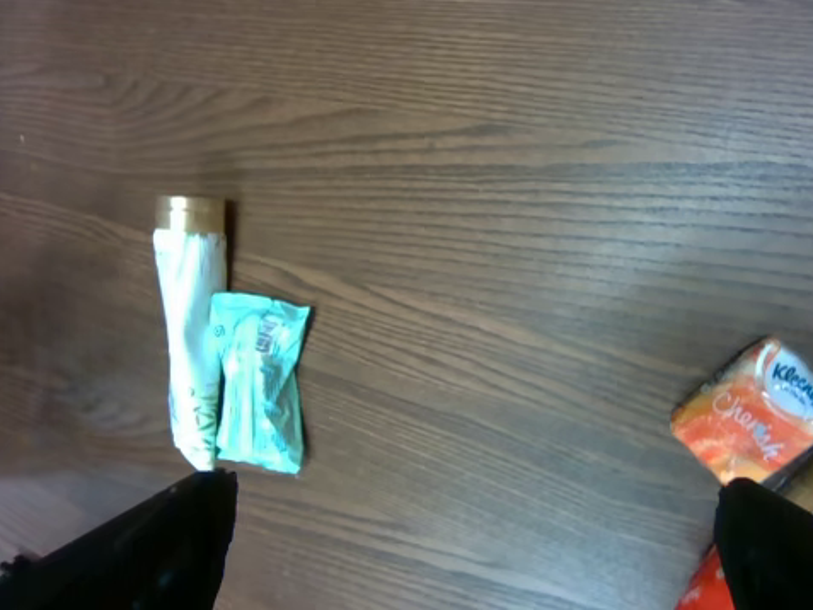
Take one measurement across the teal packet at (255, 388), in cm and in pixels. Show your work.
Actual size: about 12.2 cm
Opposite edges: (252, 464), (260, 297)
Size in the image = sqrt((260 - 252)^2 + (464 - 297)^2) = 167 px
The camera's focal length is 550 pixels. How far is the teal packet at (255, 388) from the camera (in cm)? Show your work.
Distance from the camera = focal length * actual size / size in the image = 550 * 12.2 / 167 = 40.2 cm
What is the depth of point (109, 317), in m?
0.492
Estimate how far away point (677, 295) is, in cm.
31.5
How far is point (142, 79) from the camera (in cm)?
45.6
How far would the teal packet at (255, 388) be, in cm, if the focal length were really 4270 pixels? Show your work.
Distance from the camera = focal length * actual size / size in the image = 4270 * 12.2 / 167 = 311.9 cm
